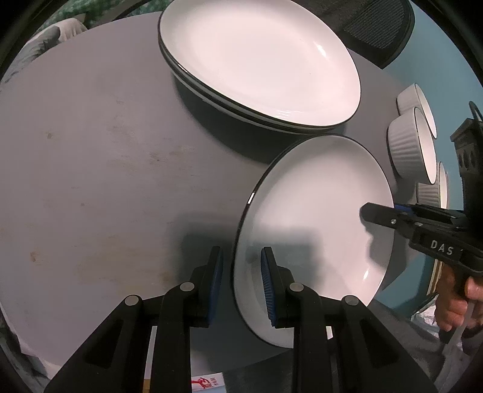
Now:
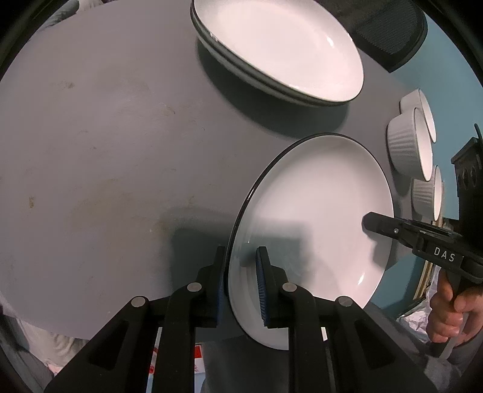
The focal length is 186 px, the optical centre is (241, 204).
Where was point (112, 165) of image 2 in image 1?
[108, 222]
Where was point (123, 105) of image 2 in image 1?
[108, 157]
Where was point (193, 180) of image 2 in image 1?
[190, 229]
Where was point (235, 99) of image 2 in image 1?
[223, 136]
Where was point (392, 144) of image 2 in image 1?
[394, 150]
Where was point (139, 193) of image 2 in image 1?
[139, 247]
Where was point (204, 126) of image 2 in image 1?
[194, 172]
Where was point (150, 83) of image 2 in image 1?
[131, 129]
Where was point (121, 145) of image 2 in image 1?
[113, 200]
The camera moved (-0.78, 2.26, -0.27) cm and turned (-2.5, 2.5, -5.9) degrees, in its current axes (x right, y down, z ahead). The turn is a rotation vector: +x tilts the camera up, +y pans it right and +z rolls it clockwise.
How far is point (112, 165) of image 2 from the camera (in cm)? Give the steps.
Match in image 1: (108, 222)
Lens distortion: too large to triangulate
Depth by eye ≈ 9.6 cm
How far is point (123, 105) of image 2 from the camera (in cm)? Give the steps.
Match in image 1: (108, 157)
Lens distortion: too large to triangulate
Depth by eye ≈ 9.3 cm
